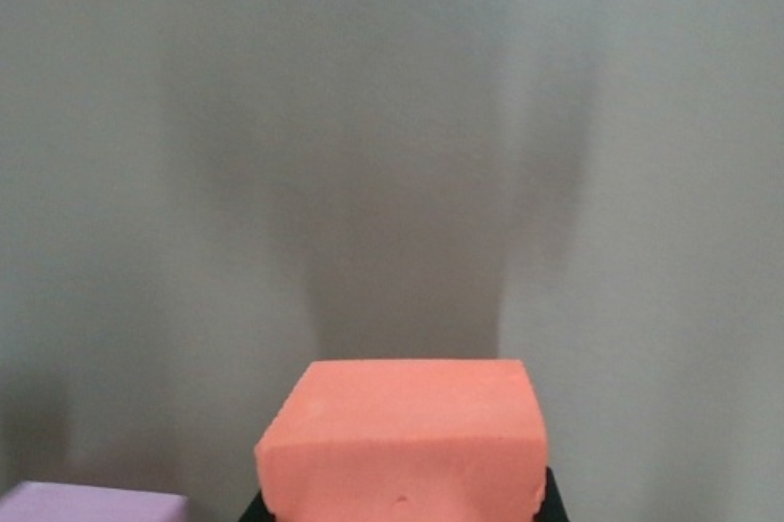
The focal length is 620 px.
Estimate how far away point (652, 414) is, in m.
0.24
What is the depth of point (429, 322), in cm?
23.0
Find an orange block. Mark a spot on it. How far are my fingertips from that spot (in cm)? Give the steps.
Where the fingertips would meet: pixel (412, 518), depth ≈ 16.4 cm
Orange block: pixel (402, 468), depth ≈ 12.7 cm
Forward = object depth - fingertip depth = 12.7 - 16.4 = -3.7 cm
Right of the fingertips ≈ 0.0 cm
Down from the fingertips ≈ -2.5 cm
Straight-line distance = sqrt(forward^2 + right^2 + down^2) = sqrt((-3.7)^2 + 0.0^2 + (-2.5)^2) = 4.5 cm
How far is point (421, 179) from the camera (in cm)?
21.9
